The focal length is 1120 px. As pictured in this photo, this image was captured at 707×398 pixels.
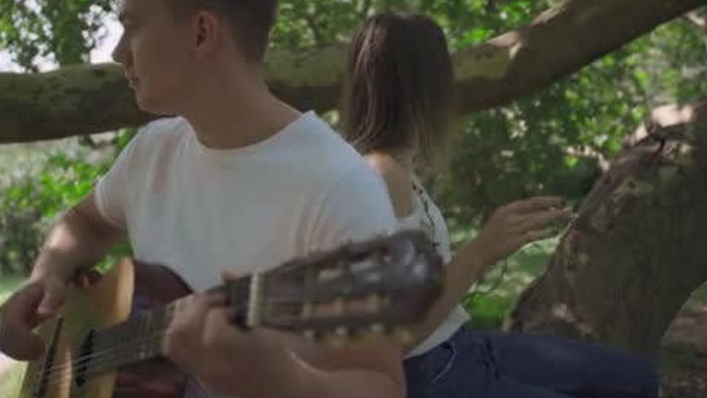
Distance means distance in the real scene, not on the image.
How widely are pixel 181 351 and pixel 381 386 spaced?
0.36 metres

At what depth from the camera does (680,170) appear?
178 inches

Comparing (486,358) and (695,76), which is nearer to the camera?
(486,358)

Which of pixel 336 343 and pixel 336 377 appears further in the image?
pixel 336 377

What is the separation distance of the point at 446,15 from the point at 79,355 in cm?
532

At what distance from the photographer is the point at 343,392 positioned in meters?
1.74

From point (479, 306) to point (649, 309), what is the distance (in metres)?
3.78

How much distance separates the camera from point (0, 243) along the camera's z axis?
14.0 meters

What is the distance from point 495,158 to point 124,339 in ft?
17.3

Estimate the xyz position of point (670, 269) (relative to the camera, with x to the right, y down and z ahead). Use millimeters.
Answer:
(1252, 277, 4406)

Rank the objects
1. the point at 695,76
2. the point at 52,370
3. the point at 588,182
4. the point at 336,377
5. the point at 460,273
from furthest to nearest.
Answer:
the point at 695,76
the point at 588,182
the point at 460,273
the point at 52,370
the point at 336,377

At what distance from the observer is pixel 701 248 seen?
15.0ft

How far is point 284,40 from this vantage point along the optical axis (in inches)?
291

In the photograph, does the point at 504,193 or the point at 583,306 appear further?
the point at 504,193

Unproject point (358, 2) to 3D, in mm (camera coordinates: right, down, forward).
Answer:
(40, -1493, 8460)

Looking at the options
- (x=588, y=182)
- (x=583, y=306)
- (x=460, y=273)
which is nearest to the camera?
(x=460, y=273)

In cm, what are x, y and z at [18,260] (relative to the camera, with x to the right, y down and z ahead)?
(-428, 78, 1432)

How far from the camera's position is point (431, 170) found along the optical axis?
320 centimetres

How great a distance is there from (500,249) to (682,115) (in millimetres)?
2293

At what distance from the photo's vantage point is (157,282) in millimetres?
2064

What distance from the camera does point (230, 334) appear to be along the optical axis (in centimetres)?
154

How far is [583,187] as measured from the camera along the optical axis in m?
12.3

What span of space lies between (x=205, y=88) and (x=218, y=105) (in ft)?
0.14
